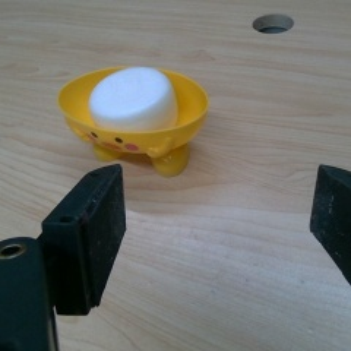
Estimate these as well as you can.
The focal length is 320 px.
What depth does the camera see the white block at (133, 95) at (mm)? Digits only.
229
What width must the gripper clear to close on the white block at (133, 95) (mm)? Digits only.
63
